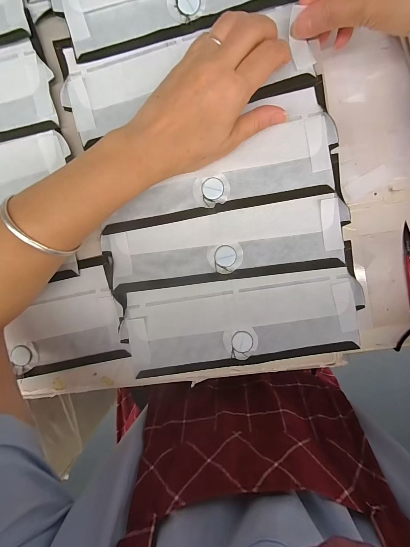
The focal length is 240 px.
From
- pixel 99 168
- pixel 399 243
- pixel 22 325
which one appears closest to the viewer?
pixel 99 168

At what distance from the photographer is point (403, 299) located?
255 mm

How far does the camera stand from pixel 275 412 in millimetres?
250

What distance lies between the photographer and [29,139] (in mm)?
243

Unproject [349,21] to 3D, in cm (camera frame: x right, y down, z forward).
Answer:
(11.5, -20.0, 16.4)

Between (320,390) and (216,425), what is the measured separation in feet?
0.404

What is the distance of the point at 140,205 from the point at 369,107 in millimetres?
263

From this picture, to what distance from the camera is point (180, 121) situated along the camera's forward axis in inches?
7.17

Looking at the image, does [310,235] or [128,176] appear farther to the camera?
[310,235]

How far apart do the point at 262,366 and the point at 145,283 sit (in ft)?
0.487

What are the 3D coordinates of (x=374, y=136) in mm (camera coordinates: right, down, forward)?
(183, -148, 232)

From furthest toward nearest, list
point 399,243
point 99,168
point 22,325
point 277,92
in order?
point 22,325
point 399,243
point 277,92
point 99,168

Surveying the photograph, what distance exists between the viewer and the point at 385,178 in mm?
235

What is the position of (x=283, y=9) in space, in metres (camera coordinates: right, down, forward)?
(0.072, -0.245, 0.196)

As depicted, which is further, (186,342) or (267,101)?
(186,342)

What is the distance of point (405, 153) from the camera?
0.753 feet

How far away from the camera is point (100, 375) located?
28.2 cm

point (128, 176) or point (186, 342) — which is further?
point (186, 342)

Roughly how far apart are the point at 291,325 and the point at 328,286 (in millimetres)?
53

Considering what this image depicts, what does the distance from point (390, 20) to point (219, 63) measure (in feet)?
0.425

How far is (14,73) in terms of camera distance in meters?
0.234

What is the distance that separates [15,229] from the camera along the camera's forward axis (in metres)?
0.188
